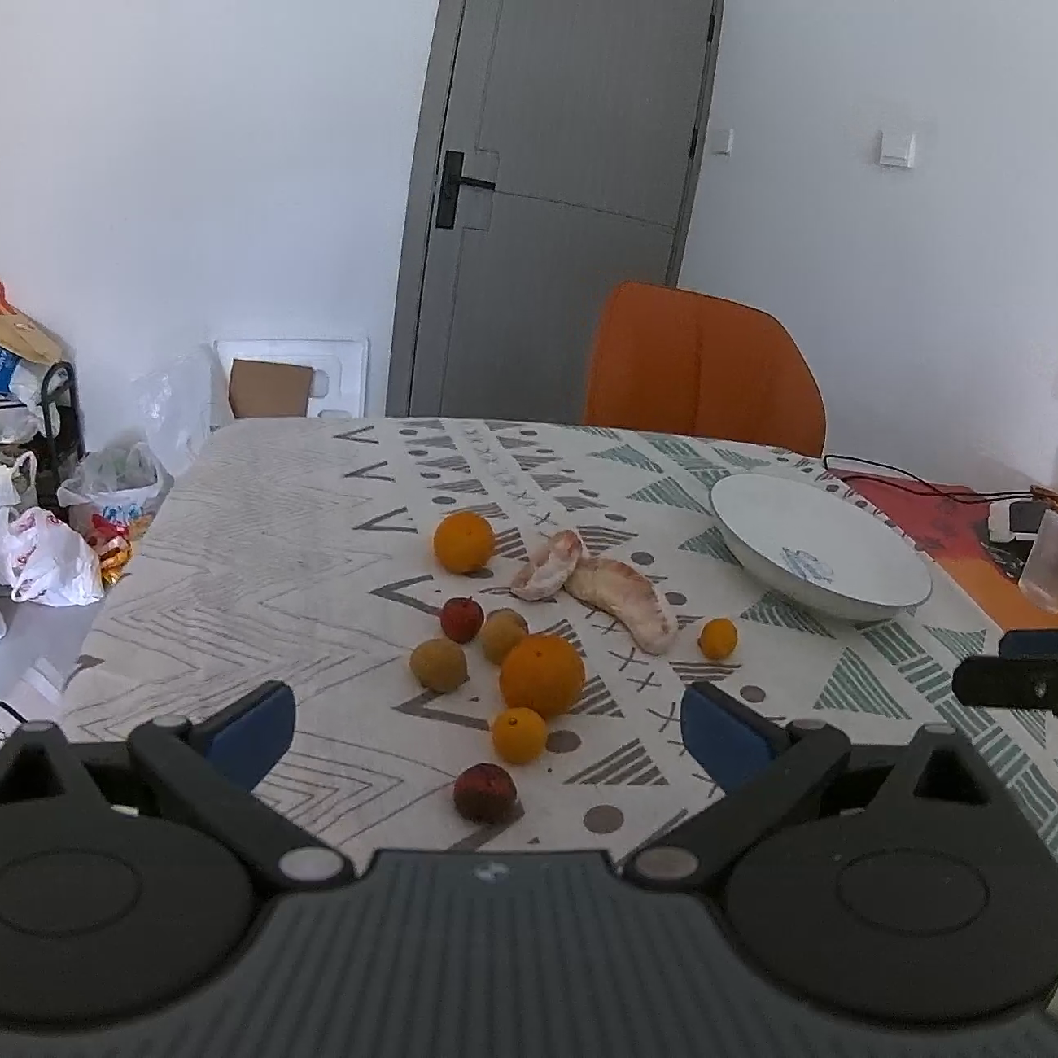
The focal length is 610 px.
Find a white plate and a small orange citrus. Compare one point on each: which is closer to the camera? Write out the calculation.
White plate: pixel (810, 545), depth ≈ 48.7 cm
Small orange citrus: pixel (543, 674), depth ≈ 27.7 cm
Depths: 27.7 < 48.7
Closer to the camera: small orange citrus
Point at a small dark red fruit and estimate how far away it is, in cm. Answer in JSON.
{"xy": [484, 791], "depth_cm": 22.9}
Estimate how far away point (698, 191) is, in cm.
161.8
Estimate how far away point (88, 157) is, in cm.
117.0
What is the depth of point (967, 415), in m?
0.85
